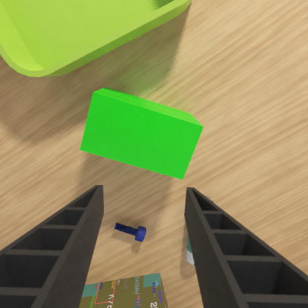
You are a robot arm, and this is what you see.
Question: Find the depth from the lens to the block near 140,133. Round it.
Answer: 0.17 metres

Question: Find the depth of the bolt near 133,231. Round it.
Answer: 0.25 metres

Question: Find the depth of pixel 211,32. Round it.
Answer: 0.20 metres

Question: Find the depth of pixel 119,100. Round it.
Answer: 0.17 metres

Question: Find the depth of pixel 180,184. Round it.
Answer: 0.25 metres

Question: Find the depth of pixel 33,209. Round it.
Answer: 0.25 metres

